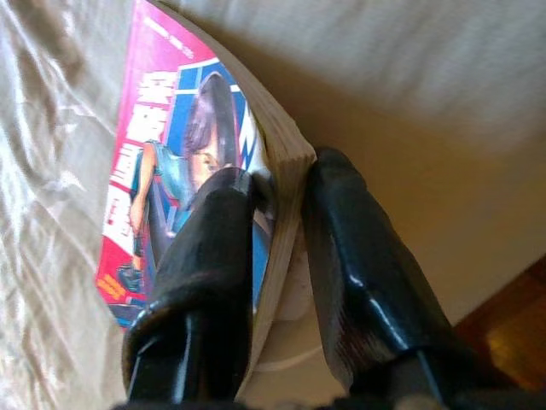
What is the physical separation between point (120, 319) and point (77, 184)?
104mm

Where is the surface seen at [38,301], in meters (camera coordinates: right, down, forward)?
(-0.218, 0.093, 0.318)

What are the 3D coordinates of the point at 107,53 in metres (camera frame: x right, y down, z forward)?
(-0.090, -0.083, 0.186)

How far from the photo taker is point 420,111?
10.2 cm

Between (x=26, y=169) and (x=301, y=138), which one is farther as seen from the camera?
(x=26, y=169)

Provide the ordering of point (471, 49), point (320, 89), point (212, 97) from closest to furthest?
point (471, 49), point (320, 89), point (212, 97)

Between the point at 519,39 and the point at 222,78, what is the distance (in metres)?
0.096

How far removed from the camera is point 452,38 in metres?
0.094

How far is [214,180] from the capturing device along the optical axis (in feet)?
0.270

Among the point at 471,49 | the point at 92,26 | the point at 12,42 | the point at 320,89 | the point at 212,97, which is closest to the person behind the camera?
the point at 471,49

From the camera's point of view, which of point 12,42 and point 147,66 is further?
point 12,42

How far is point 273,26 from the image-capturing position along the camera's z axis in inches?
4.80

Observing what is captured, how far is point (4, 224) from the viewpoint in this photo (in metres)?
0.325

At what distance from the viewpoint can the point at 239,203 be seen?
0.070m

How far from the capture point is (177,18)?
15.2 centimetres

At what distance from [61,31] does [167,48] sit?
9.3cm

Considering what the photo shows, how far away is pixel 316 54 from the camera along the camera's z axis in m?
0.114

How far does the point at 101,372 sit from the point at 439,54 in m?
0.311

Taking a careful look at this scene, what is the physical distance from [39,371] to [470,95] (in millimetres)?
453

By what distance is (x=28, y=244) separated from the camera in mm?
302

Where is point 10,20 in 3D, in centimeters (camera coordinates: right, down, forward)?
(-18.0, -12.7, 23.6)

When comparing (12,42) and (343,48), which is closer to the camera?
(343,48)

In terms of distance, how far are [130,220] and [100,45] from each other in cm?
10.5
